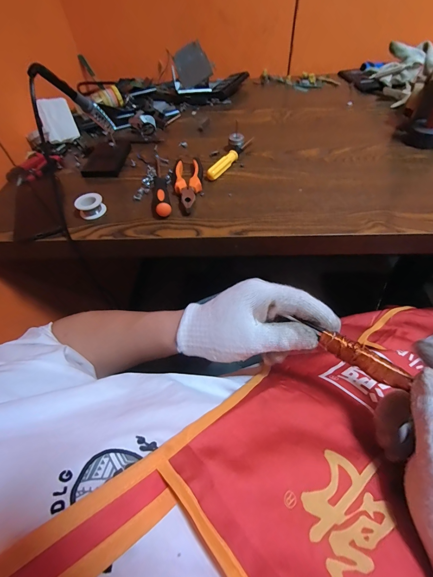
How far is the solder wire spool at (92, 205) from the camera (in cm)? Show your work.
Opposite edges: (75, 209), (102, 197)
Actual size across the line of sight ≈ 5.0 cm
Size in pixels = √((102 − 75)² + (209 − 197)²) = 30 px
Focal length ≈ 270 px
Depth = focal length × actual size / size in pixels = 270 × 5.0 / 30 = 45.0 cm
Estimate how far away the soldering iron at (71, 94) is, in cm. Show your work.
Opposite edges: (29, 66), (115, 128)
Actual size across the line of sight ≈ 18.1 cm
Size in pixels = √((115 − 29)² + (128 − 66)²) = 106 px
Depth = focal length × actual size / size in pixels = 270 × 18.1 / 106 = 46.1 cm
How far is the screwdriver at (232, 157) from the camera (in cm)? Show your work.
Opposite edges: (208, 180), (253, 137)
Actual size across the line of sight ≈ 12.0 cm
Size in pixels = √((253 − 208)² + (180 − 137)²) = 62 px
Depth = focal length × actual size / size in pixels = 270 × 12.0 / 62 = 52.3 cm
